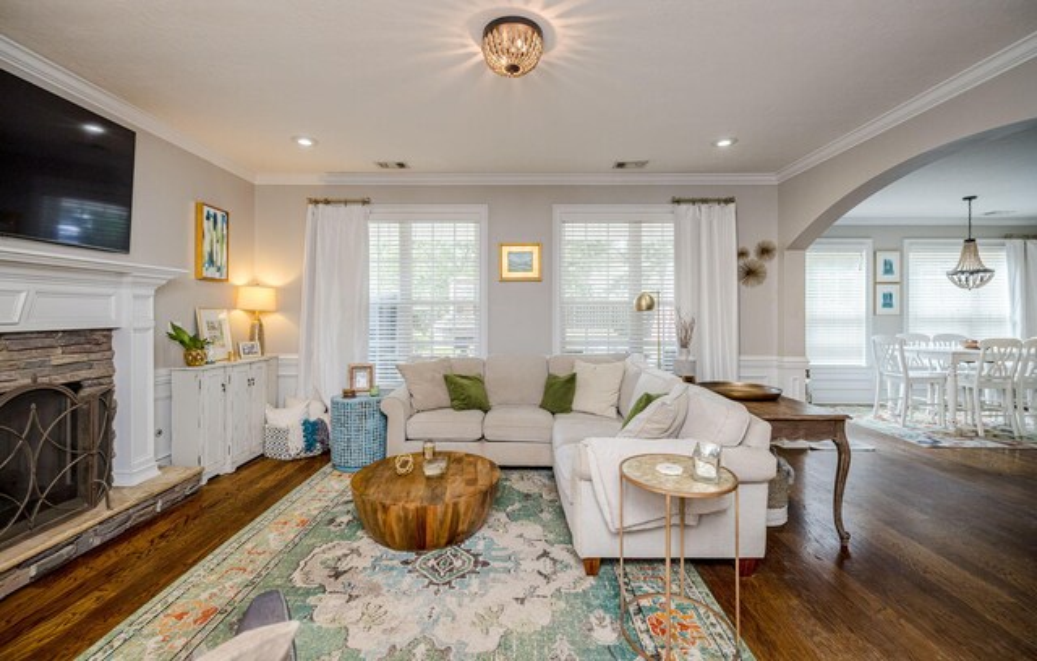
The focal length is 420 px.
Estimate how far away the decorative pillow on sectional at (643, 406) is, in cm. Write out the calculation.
Opposite edges: (621, 428), (663, 393)
Actual size ≈ 33.7 cm
Size in the image = √((663 − 621)² + (428 − 393)²) = 55 px
Depth = focal length × actual size / size in the image = 420 × 33.7 / 55 = 257.3 cm
